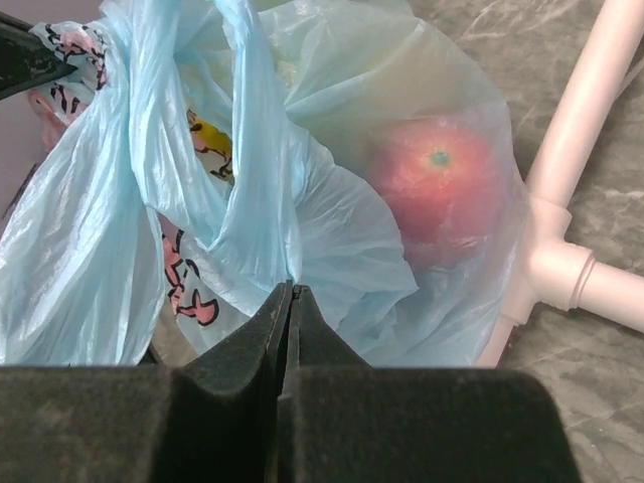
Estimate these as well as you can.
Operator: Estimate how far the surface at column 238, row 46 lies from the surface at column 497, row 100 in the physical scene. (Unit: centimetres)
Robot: 14.6 centimetres.
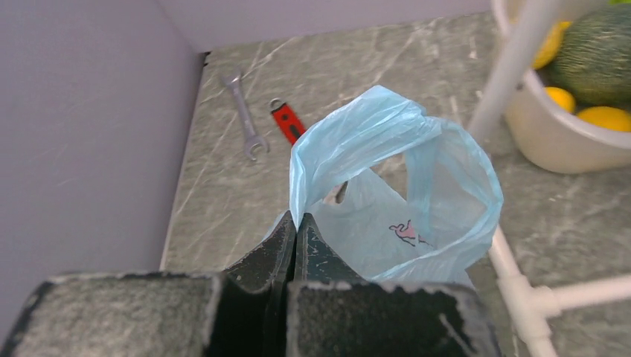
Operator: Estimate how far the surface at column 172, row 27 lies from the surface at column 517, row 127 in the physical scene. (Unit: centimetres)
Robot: 62.6 centimetres.
